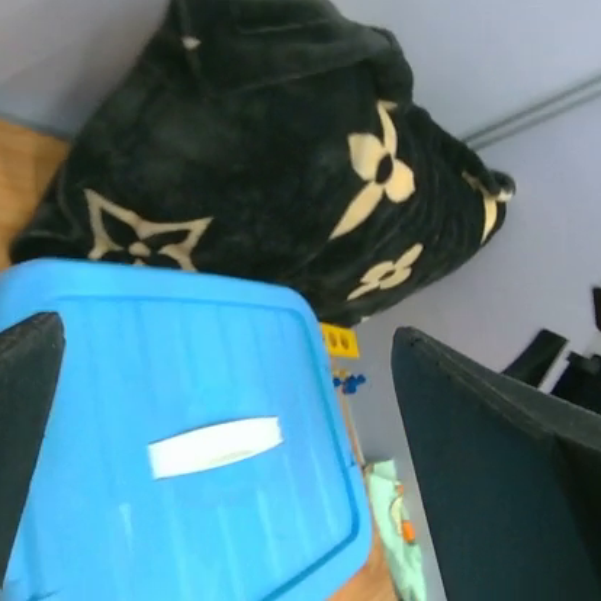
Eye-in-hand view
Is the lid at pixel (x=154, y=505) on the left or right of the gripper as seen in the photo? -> left
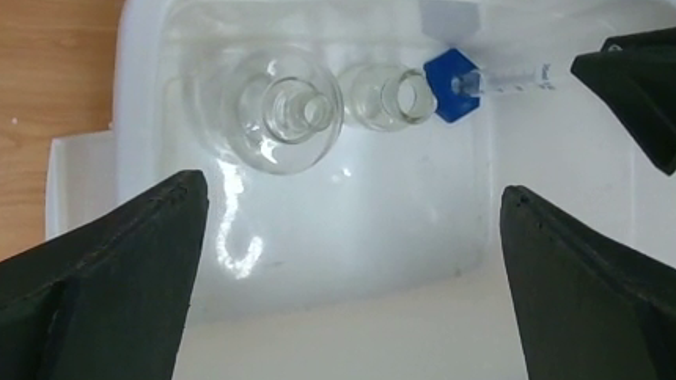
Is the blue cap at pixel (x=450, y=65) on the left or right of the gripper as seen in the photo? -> right
